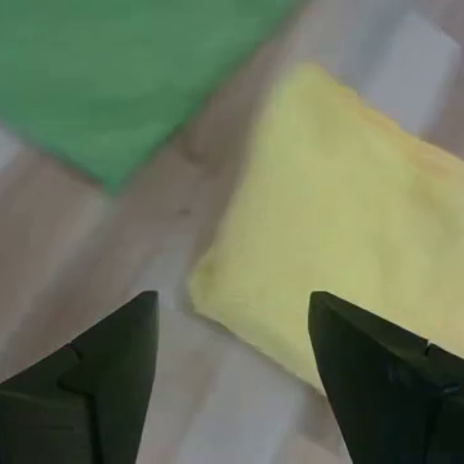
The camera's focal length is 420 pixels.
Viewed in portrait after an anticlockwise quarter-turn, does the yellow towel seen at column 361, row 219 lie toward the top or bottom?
top
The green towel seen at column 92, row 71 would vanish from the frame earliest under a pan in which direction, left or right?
right
